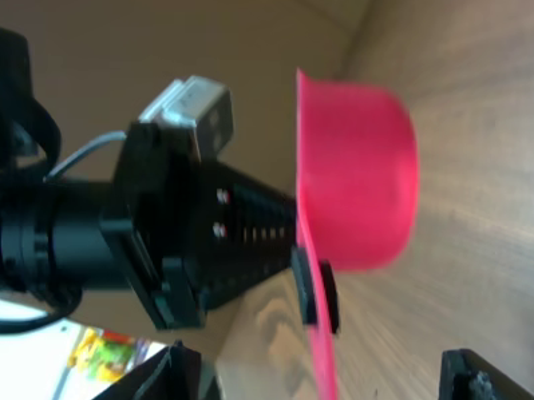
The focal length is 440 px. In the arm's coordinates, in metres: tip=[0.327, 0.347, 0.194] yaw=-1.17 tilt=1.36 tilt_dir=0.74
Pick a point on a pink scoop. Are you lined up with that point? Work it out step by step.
Pink scoop: pixel (337, 214)
Where the gripper would land if it went straight down: right of the image
Error right in the image: about -0.013 m
Error up in the image: about 0.063 m
Image right, in the arm's axes = (cos(yaw), sin(yaw)) = (cos(-1.17), sin(-1.17)) = (0.390, -0.921)
Image up, in the arm's axes = (-sin(yaw), cos(yaw)) = (0.921, 0.390)
Move = error right * image right + error up * image up = -0.013 * (0.390, -0.921) + 0.063 * (0.921, 0.390) = (0.053, 0.037) m
Target = tip + move = (0.327, 0.347) + (0.053, 0.037) = (0.380, 0.384) m
Length of the move = sqrt(0.053^2 + 0.037^2) = 0.065 m
Lined up (within 0.02 m)? 0.065 >= 0.02, so no
